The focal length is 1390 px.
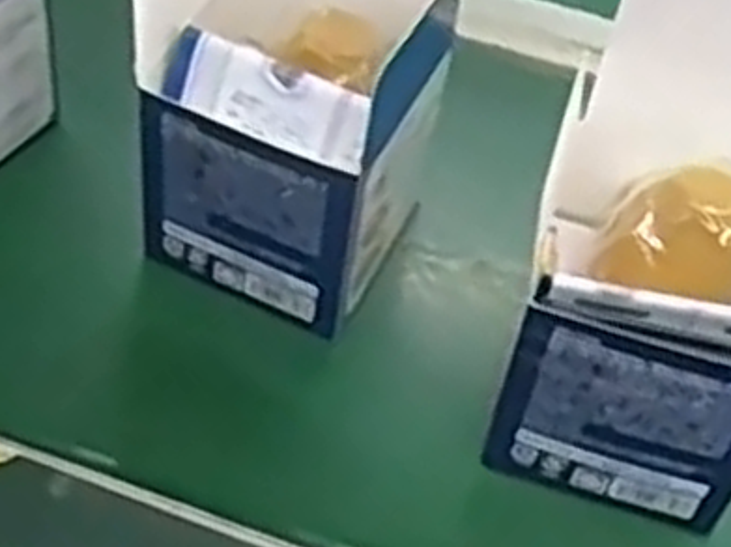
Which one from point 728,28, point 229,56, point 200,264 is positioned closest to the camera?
point 728,28

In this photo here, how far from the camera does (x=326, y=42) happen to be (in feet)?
1.53

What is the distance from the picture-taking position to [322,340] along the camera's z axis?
1.669 feet

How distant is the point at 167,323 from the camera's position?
1.704ft

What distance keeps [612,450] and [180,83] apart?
188mm

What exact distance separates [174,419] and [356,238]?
10.7 cm

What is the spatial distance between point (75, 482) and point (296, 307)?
103 mm

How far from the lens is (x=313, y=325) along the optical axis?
50.6 cm

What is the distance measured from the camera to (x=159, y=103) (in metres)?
0.45

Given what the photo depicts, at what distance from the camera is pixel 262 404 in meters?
0.51

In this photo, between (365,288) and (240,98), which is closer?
(240,98)

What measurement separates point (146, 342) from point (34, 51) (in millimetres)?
119

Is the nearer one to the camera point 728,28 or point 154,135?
point 728,28

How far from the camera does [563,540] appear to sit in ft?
1.58

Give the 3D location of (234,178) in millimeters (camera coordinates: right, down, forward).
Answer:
(-44, -32, 466)

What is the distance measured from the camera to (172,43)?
18.10 inches

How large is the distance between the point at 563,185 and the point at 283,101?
0.10 meters

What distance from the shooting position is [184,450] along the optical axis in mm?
514

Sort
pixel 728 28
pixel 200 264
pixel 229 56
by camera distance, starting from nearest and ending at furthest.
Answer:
pixel 728 28 → pixel 229 56 → pixel 200 264

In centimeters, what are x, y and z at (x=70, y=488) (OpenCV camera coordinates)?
(-9.6, 7.0, 45.2)

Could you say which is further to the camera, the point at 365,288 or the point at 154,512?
the point at 365,288

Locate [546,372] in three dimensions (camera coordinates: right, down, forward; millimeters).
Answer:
(56, 31, 437)

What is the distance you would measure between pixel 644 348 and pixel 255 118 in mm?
148
